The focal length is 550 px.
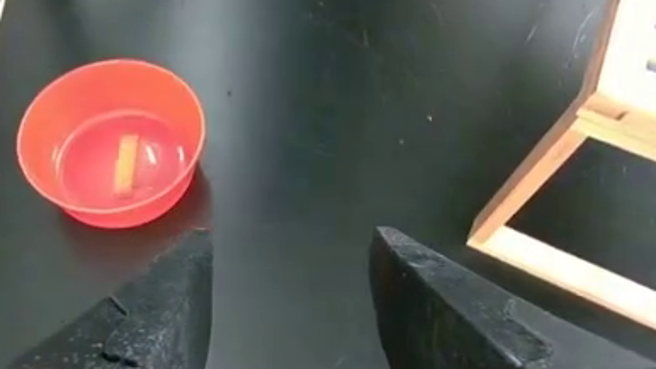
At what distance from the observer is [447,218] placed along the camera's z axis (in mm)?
393

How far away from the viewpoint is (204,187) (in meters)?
0.38

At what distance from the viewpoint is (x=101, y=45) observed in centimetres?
43.5

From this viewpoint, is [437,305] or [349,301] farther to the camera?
[349,301]

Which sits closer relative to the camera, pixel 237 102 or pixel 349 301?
pixel 349 301

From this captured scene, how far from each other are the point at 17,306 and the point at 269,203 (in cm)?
17.5

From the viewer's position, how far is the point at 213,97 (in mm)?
422

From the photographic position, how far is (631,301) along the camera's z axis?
37.1 cm

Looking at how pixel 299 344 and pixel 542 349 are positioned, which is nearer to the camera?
pixel 542 349

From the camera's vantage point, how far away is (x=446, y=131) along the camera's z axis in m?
0.43

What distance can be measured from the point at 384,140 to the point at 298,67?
0.307 ft

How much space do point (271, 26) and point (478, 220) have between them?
23.1cm

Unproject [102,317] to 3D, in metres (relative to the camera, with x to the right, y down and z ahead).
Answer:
(-0.029, 0.017, 0.068)

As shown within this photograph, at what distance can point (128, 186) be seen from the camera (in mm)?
370

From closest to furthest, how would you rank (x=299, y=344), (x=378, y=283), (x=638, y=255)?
1. (x=378, y=283)
2. (x=299, y=344)
3. (x=638, y=255)

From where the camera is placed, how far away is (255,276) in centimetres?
35.6

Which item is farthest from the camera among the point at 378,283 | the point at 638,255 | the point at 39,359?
the point at 638,255

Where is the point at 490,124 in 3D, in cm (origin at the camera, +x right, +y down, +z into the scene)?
(12.0, -4.5, 43.6)

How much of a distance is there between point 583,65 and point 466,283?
446mm

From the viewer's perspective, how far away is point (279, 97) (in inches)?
16.85

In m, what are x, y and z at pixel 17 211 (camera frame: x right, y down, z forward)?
(-0.212, 0.019, 0.356)

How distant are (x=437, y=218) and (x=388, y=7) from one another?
20.2 centimetres

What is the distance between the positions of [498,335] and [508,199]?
266 mm
